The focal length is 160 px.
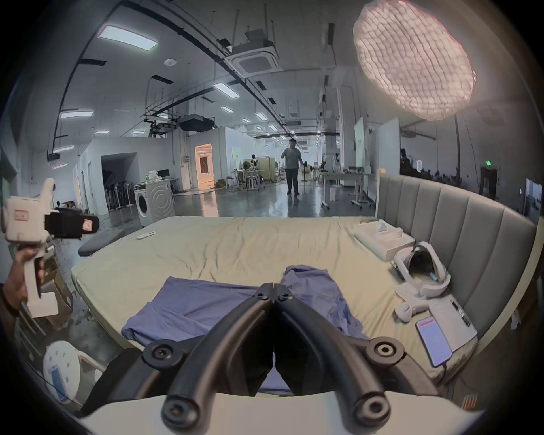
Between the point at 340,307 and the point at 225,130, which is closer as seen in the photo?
the point at 340,307

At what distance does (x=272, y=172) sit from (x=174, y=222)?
6125 mm

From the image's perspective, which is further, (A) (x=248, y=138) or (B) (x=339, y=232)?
(A) (x=248, y=138)

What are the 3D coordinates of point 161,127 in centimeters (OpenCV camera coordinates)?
(-505.3, -412.9, 547.7)

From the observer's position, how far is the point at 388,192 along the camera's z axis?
34.12 inches

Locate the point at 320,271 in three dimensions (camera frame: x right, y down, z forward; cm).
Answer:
(17.6, 19.3, 54.8)

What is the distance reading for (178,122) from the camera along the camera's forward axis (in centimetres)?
552.9

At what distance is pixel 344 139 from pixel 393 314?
6.09m

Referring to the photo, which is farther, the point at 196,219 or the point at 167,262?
the point at 196,219

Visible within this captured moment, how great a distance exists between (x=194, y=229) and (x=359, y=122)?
4.40 meters

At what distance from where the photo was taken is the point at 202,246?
82.2cm

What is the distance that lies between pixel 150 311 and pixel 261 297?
0.53 meters

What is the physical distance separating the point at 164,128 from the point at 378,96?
950.8 centimetres

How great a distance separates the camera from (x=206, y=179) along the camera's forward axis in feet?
24.26

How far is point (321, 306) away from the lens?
1.315 ft

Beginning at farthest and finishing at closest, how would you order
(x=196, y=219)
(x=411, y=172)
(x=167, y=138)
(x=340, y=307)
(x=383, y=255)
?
(x=167, y=138), (x=411, y=172), (x=196, y=219), (x=383, y=255), (x=340, y=307)

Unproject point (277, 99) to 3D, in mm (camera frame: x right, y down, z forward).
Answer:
(284, -5872, 6642)

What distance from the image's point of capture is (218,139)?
6.71 m

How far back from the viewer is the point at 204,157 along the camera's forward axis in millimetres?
7167

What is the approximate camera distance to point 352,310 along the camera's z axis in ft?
1.24

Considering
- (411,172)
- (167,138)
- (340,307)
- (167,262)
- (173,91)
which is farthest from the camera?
(167,138)

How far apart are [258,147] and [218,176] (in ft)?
7.63

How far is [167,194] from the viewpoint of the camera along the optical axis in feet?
8.62
